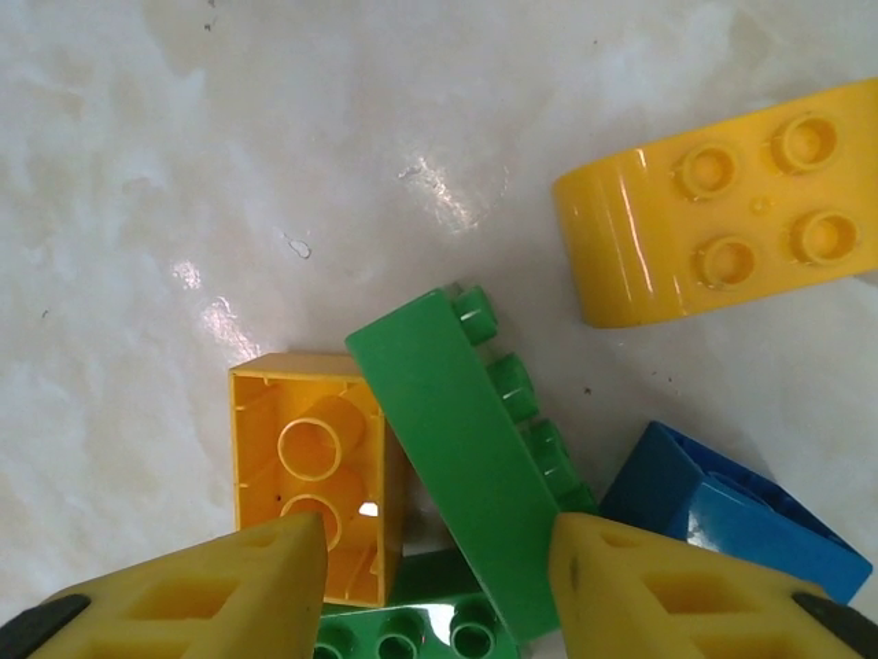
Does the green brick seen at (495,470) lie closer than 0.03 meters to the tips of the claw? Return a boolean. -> True
